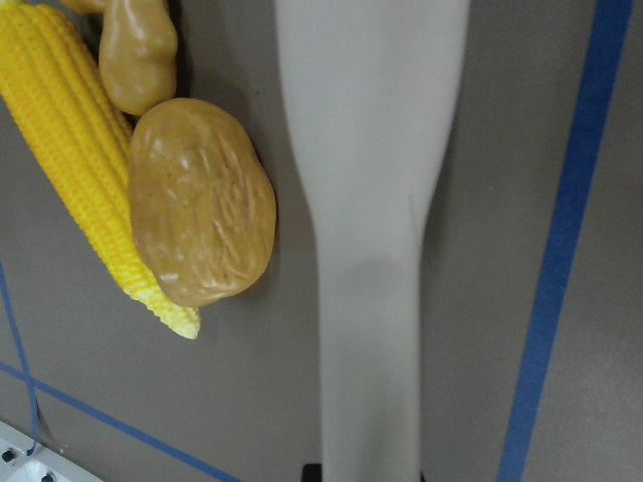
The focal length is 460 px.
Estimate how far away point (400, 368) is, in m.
0.159
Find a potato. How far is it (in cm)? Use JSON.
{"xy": [202, 196], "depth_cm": 18.6}
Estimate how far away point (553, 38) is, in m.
0.156
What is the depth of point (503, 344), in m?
0.199
